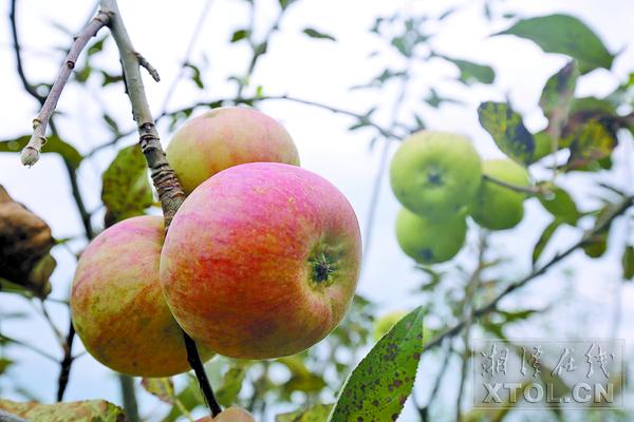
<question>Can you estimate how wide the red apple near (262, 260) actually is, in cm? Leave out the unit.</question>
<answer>8.4</answer>
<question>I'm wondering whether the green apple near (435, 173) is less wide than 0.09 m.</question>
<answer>Yes.</answer>
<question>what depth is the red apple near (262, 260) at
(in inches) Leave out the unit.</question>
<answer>16.8</answer>
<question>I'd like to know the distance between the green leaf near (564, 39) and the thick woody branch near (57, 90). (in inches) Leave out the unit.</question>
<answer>12.9</answer>
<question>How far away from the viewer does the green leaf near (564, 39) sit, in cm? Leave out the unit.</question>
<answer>60.2</answer>
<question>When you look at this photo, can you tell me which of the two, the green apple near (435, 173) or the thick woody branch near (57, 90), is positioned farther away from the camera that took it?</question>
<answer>green apple</answer>
